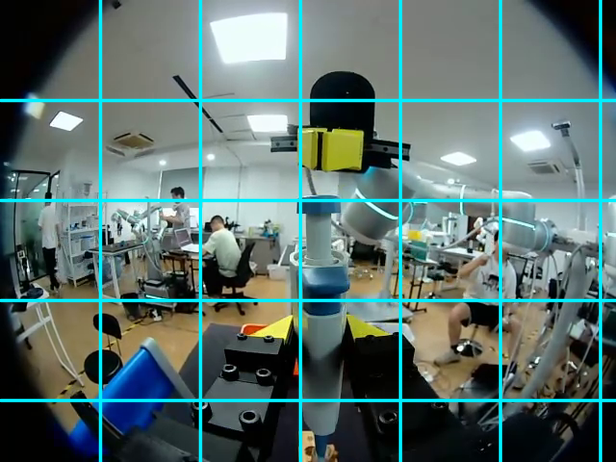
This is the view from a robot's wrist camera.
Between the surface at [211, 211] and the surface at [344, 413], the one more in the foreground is the surface at [344, 413].
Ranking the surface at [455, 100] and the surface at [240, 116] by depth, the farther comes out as the surface at [240, 116].
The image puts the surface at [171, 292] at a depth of 1.9 m.
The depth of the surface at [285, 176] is 5.2 m.
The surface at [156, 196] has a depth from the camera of 4.7 m.
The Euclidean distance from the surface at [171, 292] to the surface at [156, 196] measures 4.7 m.
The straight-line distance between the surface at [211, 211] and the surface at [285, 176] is 2.3 m.
